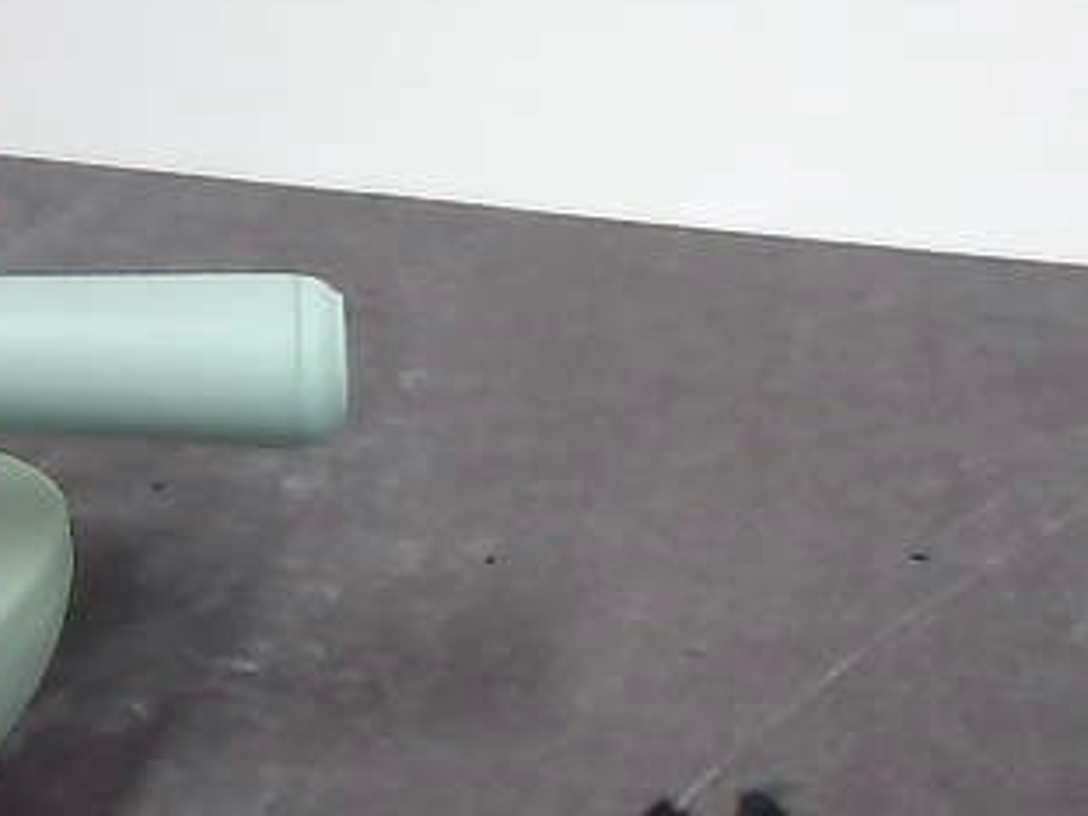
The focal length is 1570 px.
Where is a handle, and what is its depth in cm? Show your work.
Location: (103, 348)
Endpoints: (106, 274), (106, 432)
Size in pixels = 432 - 274 = 158 px
Real size: about 2.8 cm
Distance = focal length * real size / size in pixels = 1570 * 2.8 / 158 = 27.8 cm
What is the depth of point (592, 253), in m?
0.676
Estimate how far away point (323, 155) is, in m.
0.716
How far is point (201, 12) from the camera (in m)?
0.690
